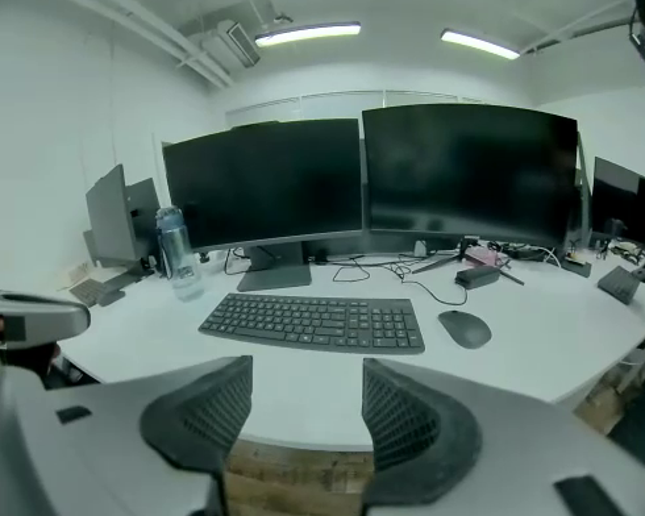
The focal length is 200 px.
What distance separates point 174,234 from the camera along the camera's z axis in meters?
0.425

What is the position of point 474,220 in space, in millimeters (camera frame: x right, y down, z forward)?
(430, -108, 490)

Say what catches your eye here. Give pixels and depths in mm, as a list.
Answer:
- black mouse (466, 328): 295 mm
- black keyboard (316, 323): 350 mm

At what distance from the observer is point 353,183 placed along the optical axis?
526mm

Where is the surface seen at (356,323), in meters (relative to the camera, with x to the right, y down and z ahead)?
(0.061, 0.116, 0.342)

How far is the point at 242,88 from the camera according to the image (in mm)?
2344

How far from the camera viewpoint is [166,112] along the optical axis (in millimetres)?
1613

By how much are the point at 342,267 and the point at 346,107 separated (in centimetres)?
279.0

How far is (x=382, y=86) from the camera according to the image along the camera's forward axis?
2.258 metres

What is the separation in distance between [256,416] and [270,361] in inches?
3.75

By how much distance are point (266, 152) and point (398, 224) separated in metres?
0.423

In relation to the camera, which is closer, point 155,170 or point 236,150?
point 236,150

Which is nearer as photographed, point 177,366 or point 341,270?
point 177,366

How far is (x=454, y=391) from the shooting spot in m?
0.053

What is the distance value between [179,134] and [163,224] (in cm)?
246.7

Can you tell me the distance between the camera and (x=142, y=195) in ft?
2.577

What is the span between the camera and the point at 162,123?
5.206 feet

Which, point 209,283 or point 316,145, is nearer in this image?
point 316,145
